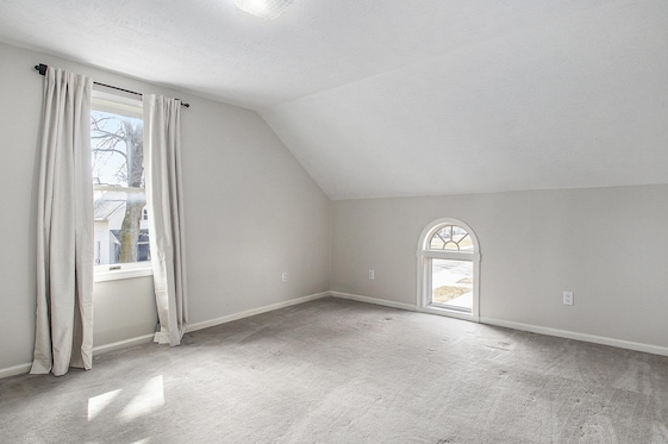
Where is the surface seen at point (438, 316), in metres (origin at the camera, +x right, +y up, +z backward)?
(1.19, -1.07, -4.41)

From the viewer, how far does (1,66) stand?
2652 millimetres

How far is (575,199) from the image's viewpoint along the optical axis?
11.8 feet

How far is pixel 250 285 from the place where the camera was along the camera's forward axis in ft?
14.5

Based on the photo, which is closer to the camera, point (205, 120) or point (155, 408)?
point (155, 408)

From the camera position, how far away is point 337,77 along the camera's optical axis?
3.34 meters

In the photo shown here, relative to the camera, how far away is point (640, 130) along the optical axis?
9.51 feet

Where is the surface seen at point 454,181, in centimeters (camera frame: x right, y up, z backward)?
(131, 44, -420)

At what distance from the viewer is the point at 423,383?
2657mm

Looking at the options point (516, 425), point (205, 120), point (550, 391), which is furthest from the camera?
point (205, 120)

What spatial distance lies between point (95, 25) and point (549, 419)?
11.8 feet

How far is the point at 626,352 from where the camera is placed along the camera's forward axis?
10.6 ft

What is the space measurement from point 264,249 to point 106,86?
2.29m

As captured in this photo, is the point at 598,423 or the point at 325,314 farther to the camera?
the point at 325,314

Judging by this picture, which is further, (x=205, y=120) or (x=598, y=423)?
(x=205, y=120)

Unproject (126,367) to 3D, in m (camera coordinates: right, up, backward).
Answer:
(-1.56, -1.09, -2.92)

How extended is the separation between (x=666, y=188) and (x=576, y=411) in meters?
2.12

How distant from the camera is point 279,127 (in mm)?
4581

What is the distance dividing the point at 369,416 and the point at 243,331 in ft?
6.29

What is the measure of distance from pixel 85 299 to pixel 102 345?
52 centimetres

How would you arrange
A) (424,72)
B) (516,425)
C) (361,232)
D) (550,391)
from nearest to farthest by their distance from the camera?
(516,425)
(550,391)
(424,72)
(361,232)

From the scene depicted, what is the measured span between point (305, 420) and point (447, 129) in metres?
2.71

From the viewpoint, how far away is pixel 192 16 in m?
2.30
